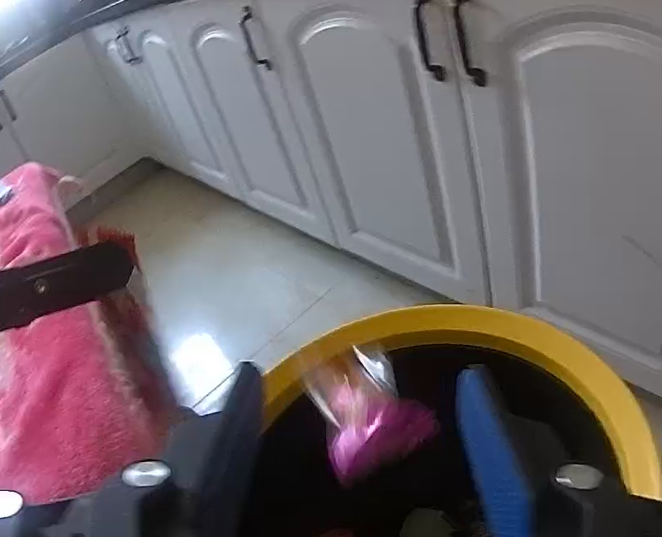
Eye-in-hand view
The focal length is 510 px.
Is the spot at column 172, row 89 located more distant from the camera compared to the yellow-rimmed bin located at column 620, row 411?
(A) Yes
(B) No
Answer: (A) Yes
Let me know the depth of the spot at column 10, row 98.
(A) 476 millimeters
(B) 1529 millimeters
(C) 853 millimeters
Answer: (B) 1529 millimeters
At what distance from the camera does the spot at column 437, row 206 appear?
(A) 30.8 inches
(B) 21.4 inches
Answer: (A) 30.8 inches
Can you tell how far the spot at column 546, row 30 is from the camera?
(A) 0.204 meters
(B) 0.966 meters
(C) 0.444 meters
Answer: (C) 0.444 meters
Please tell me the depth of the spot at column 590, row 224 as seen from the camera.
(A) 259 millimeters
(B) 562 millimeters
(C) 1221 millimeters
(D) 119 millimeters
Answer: (B) 562 millimeters
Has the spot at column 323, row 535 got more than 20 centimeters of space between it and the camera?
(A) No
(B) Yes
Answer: (B) Yes
